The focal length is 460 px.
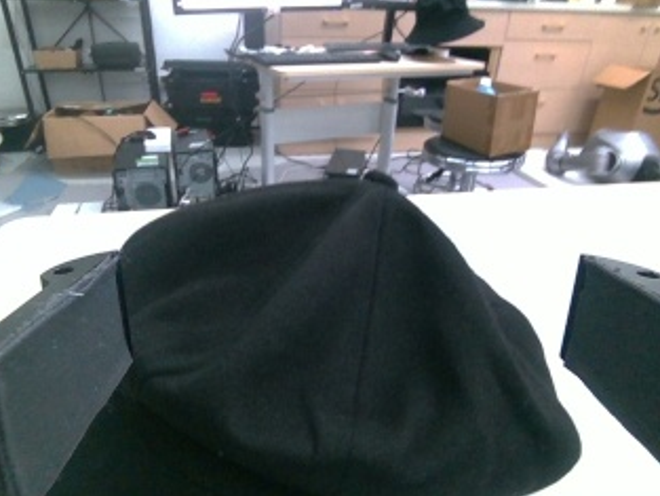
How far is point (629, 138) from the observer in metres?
2.320

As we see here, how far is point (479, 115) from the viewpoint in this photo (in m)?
1.403

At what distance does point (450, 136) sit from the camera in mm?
1550

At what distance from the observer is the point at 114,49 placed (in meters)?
2.626

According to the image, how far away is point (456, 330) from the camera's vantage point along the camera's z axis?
0.633 feet

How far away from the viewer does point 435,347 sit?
192 millimetres

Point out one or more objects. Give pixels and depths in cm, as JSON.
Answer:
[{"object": "cap", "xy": [327, 340], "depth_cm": 18.7}]

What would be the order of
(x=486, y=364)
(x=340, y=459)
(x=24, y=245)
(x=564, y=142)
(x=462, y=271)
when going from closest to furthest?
(x=340, y=459)
(x=486, y=364)
(x=462, y=271)
(x=24, y=245)
(x=564, y=142)

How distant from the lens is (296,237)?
0.236m

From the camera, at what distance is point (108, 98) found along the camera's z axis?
9.464ft

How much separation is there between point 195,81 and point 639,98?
255.0 centimetres

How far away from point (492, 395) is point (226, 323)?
10.9cm

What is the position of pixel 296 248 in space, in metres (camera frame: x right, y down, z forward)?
(-0.018, 0.000, 0.233)

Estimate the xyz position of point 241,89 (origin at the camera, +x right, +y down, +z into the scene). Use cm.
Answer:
(-51.6, -91.8, 262.5)

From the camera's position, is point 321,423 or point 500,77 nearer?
point 321,423

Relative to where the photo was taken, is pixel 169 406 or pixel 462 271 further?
pixel 462 271

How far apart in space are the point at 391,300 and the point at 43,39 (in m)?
3.332

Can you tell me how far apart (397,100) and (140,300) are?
201.3 cm
